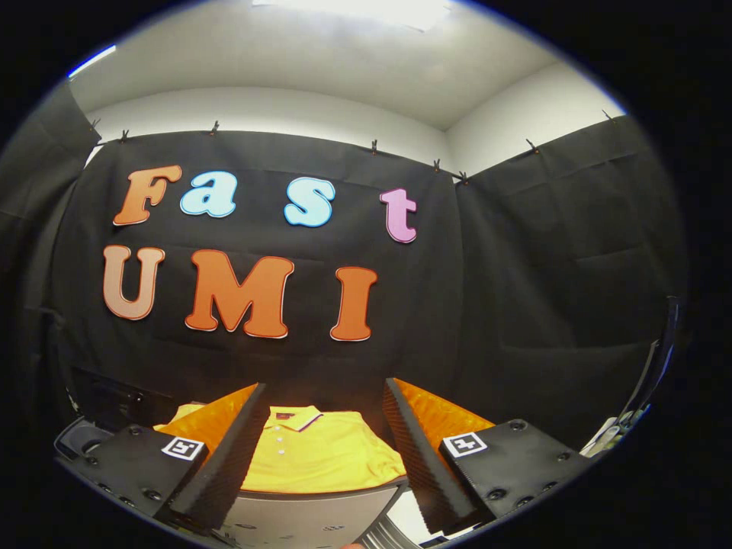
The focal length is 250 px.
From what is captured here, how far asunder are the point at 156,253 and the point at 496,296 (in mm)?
1387

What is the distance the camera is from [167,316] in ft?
2.253

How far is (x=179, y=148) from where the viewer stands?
2.679 ft

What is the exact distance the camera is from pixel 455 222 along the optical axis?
3.943 ft

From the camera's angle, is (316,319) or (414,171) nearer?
(316,319)

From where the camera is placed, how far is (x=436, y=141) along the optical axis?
199.0cm

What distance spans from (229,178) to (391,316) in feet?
3.180

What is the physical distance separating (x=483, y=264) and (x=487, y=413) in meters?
0.754

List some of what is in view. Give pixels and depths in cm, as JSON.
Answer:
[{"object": "yellow polo shirt", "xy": [321, 455], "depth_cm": 28.9}]

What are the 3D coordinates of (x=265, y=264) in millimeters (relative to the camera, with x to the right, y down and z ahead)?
(-361, -45, 854)

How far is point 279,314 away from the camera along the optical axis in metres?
0.848

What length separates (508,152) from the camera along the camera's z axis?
52.69 inches

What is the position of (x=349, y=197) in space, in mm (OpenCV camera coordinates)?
(-64, -388, 1056)

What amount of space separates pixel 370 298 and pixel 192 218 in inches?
31.81

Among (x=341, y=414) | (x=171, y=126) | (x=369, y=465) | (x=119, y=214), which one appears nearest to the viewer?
(x=369, y=465)

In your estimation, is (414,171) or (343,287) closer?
(343,287)

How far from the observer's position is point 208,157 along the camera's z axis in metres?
0.866

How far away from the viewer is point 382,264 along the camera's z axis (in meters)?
1.040
